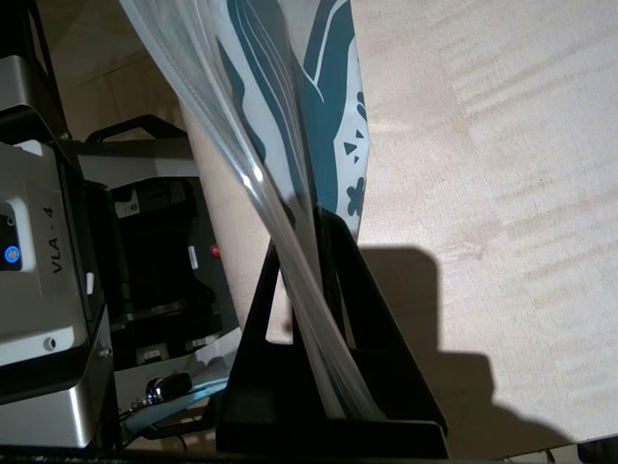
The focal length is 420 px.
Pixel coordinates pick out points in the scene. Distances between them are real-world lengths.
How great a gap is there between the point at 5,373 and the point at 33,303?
0.10 metres

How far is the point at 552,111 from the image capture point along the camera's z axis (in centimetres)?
18.8

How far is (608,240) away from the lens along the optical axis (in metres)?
0.18

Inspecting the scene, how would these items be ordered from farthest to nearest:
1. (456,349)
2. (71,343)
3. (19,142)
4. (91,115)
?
(91,115), (19,142), (71,343), (456,349)

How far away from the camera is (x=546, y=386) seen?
0.585ft

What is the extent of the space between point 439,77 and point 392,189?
5.6cm

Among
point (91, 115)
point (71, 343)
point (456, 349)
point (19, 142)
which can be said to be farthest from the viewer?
point (91, 115)

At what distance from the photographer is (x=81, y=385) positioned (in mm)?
344

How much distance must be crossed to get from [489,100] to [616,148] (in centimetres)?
5.4

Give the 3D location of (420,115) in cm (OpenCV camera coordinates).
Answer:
(5.1, -5.3, 19.4)

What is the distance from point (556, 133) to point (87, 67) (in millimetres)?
1255

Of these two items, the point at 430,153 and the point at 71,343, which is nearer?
the point at 430,153

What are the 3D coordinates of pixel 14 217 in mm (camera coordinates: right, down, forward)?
(-255, -13, 339)

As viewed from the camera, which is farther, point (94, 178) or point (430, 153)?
point (94, 178)

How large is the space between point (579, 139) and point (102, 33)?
50.55 inches

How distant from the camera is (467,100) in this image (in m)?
0.19

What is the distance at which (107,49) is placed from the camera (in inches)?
44.09

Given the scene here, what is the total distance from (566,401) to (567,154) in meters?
0.10

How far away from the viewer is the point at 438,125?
0.19 meters

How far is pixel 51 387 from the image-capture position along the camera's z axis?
34.3 centimetres

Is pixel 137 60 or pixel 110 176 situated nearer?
pixel 110 176

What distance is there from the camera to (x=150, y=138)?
812 mm

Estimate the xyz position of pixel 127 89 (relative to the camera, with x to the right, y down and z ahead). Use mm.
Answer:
(-497, -392, 1098)
